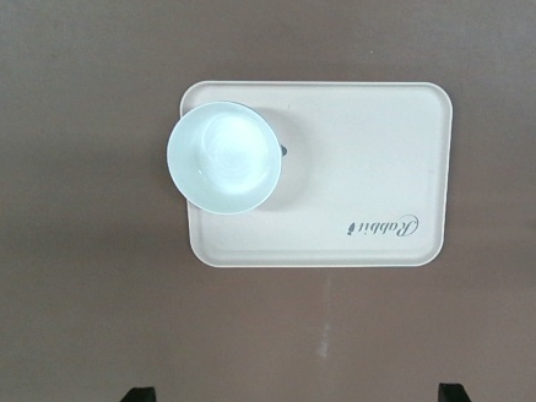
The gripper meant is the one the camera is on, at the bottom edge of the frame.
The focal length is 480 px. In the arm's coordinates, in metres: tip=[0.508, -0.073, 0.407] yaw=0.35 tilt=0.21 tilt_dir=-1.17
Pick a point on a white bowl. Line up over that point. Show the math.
White bowl: pixel (223, 156)
Going straight down, the gripper lands at: (316, 164)
Offset right in the picture ≈ -0.104 m
Offset up in the picture ≈ 0.016 m
Picture right, in the arm's axes = (cos(yaw), sin(yaw)) = (cos(0.35), sin(0.35)) = (0.939, 0.343)
Picture up, in the arm's axes = (-sin(yaw), cos(yaw)) = (-0.343, 0.939)
Move = offset right · picture right + offset up · picture up = -0.104 · (0.939, 0.343) + 0.016 · (-0.343, 0.939) = (-0.103, -0.021) m
Goal = tip + move = (0.508, -0.073) + (-0.103, -0.021) = (0.405, -0.094) m
Length of the move = √((-0.103)² + (-0.021)²) = 0.105 m
Lined up before the move (within 0.02 m)? 0.105 ≥ 0.02, so no
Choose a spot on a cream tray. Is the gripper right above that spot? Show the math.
Cream tray: pixel (399, 161)
Going straight down, the gripper lands at: (316, 164)
Offset right in the picture ≈ 0.097 m
Offset up in the picture ≈ 0.002 m
Picture right, in the arm's axes = (cos(yaw), sin(yaw)) = (cos(0.35), sin(0.35)) = (0.939, 0.343)
Picture up, in the arm's axes = (-sin(yaw), cos(yaw)) = (-0.343, 0.939)
Move = offset right · picture right + offset up · picture up = 0.097 · (0.939, 0.343) + 0.002 · (-0.343, 0.939) = (0.090, 0.035) m
Goal = tip + move = (0.508, -0.073) + (0.090, 0.035) = (0.598, -0.038) m
Length of the move = √(0.090² + 0.035²) = 0.097 m
Lined up (within 0.02 m)? 0.097 ≥ 0.02, so no
